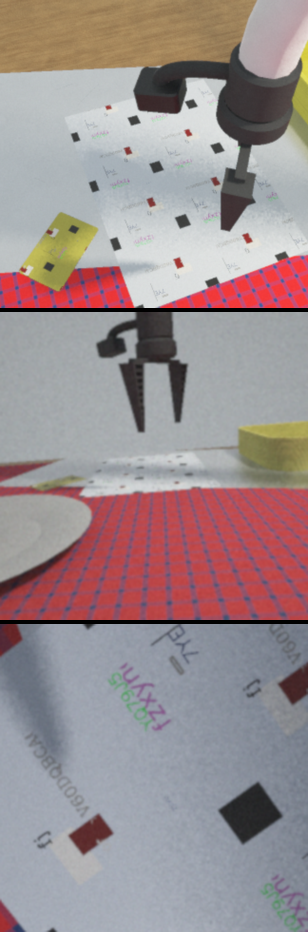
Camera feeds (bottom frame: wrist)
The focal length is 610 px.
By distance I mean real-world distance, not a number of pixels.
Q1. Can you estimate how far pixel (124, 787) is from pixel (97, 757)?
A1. It's about 1.3 centimeters.

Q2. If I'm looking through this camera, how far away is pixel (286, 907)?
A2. About 20.2 centimeters from the camera.

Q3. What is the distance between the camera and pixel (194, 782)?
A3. 20.3 centimeters.

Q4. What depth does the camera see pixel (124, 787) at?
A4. The depth is 20.5 centimeters.

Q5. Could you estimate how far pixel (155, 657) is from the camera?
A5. I'd say 20.2 centimeters.

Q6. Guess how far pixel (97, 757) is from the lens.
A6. About 20.6 centimeters from the camera.

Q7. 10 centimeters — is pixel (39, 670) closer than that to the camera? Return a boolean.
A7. false

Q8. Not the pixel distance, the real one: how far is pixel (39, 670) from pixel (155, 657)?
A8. Best guess: 3.7 centimeters.

